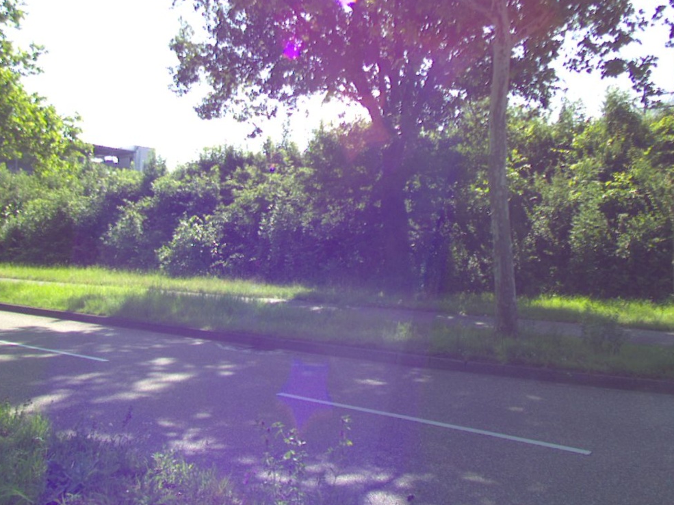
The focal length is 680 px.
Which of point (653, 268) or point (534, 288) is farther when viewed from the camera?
point (534, 288)

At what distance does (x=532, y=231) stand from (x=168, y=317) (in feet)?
43.8

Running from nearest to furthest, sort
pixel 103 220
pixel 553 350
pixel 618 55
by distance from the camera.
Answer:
pixel 553 350 < pixel 618 55 < pixel 103 220

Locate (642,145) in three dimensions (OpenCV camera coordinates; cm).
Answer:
(1079, -375, 2571)

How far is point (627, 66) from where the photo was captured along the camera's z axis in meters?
12.0

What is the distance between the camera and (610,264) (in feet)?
66.8

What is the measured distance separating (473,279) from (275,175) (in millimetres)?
14510

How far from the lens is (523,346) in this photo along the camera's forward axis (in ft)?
32.1

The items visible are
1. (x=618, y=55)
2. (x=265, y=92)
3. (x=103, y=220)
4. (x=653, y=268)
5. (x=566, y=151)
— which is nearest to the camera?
(x=618, y=55)

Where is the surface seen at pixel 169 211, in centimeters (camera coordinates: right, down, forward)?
(-863, -203, 3427)

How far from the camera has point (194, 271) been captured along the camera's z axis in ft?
96.1

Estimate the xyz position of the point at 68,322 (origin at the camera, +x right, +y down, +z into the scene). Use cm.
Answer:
(-576, 148, 1413)

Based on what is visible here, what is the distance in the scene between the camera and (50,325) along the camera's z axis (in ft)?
45.4

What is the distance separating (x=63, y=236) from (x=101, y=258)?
356 cm

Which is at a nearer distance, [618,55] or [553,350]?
[553,350]

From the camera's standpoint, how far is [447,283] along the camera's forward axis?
22.7 metres

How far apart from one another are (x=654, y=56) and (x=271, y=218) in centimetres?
1842

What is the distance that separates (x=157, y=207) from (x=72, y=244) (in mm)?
5161

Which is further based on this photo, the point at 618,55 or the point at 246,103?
the point at 246,103

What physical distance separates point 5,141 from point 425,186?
14.5 metres

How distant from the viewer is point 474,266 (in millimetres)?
22189

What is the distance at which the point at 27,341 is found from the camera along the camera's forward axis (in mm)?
10857

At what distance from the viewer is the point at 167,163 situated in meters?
40.2
